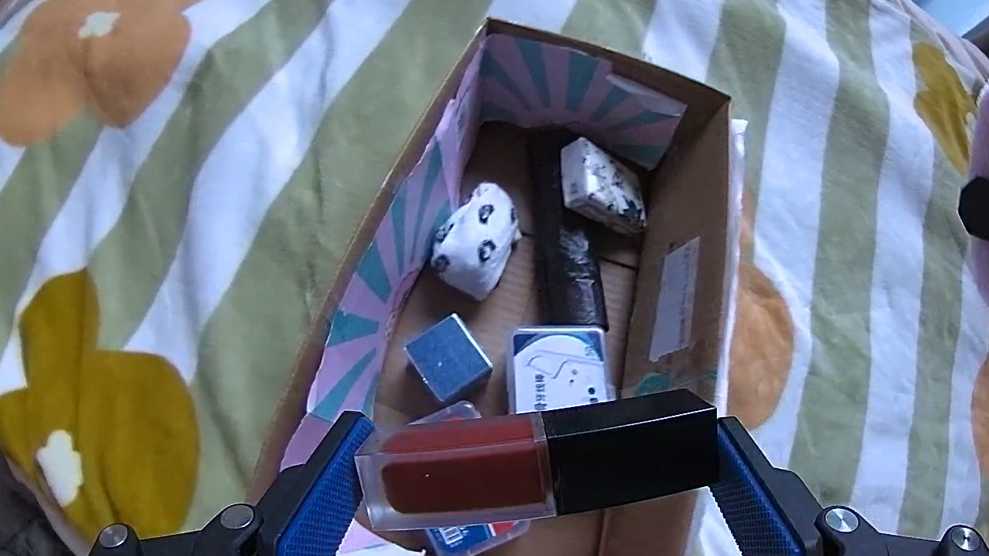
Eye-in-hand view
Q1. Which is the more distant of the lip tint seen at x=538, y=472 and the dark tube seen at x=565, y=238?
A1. the dark tube

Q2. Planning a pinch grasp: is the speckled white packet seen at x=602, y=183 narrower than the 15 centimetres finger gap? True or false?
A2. true

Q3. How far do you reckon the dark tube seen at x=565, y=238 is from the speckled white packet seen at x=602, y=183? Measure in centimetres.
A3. approx. 4.2 centimetres

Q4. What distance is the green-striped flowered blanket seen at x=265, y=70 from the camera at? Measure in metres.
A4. approx. 0.317 metres

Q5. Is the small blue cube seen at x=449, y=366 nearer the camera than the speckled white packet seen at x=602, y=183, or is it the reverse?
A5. the small blue cube

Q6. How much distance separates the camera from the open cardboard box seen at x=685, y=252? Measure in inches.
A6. approx. 10.5 inches

